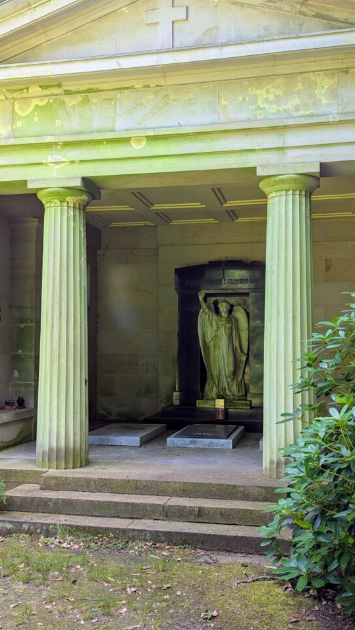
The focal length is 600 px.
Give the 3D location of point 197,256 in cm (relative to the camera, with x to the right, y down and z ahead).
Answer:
(41, -121, 1257)

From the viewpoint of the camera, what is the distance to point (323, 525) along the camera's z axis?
4604 millimetres

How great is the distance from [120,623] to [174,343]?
8334 mm

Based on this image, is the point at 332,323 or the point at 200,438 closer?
the point at 332,323

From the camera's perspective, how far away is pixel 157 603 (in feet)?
16.1

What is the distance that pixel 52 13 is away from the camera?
7.55m

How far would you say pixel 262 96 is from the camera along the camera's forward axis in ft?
24.0

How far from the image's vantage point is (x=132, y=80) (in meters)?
7.60

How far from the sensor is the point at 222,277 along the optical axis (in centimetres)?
1215

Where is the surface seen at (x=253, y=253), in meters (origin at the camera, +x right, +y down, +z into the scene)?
(1.53, -1.24, 12.18)

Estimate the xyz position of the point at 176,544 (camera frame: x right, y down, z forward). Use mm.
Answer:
(-7, 2374, 6206)

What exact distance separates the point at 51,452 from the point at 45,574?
2.47m

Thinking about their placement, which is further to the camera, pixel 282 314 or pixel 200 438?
pixel 200 438

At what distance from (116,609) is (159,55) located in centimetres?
597

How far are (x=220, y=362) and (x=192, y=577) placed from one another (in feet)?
22.2

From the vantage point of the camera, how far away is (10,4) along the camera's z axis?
752cm

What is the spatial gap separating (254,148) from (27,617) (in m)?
5.50

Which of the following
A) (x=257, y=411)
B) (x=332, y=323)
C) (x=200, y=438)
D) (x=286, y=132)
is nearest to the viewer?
(x=332, y=323)

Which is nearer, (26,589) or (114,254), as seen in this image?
(26,589)

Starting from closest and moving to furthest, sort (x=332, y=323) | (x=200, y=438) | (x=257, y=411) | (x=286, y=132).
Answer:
1. (x=332, y=323)
2. (x=286, y=132)
3. (x=200, y=438)
4. (x=257, y=411)

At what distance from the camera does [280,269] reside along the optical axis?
7330 mm

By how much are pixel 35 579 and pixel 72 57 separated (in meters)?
6.23

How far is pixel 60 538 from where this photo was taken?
253 inches
